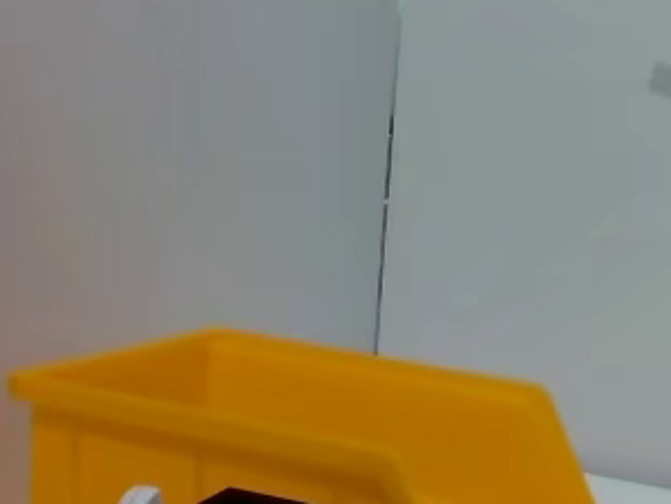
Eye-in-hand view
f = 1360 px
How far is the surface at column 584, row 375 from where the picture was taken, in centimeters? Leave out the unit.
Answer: 91.2
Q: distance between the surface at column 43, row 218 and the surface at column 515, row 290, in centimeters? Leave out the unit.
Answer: 37.6
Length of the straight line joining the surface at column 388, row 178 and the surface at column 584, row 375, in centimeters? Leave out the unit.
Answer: 19.5
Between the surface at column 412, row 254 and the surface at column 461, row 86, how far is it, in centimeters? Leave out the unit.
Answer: 12.4
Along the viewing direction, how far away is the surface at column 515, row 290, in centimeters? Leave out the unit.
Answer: 92.8
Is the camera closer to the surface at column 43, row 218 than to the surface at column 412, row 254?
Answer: Yep
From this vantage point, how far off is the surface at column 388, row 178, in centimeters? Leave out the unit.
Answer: 96.1
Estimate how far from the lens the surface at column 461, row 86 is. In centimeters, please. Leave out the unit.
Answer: 93.0
